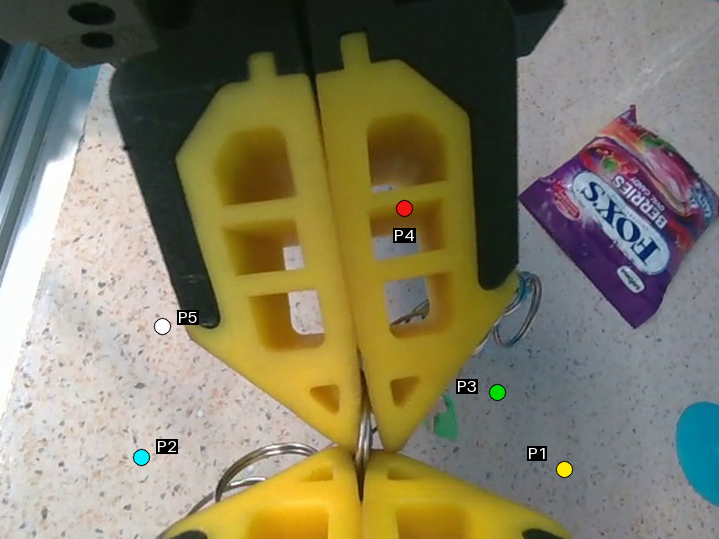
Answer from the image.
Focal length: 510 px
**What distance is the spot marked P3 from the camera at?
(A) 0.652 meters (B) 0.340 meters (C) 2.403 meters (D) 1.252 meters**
B

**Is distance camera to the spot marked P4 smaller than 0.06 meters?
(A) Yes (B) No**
B

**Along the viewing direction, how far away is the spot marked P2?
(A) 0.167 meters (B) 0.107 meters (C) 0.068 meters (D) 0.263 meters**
D

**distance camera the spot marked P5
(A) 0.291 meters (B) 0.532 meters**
A

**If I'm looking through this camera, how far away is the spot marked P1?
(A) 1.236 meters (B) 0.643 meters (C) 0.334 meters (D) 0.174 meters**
C

